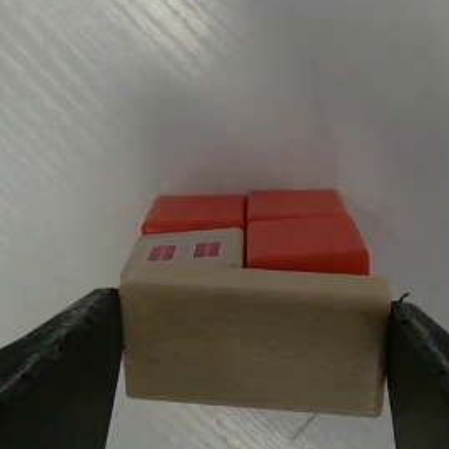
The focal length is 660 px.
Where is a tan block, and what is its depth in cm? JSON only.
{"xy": [216, 336], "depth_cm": 14.5}
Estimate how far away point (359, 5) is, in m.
0.20
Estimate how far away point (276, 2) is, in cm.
19.5
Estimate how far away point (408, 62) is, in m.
0.20
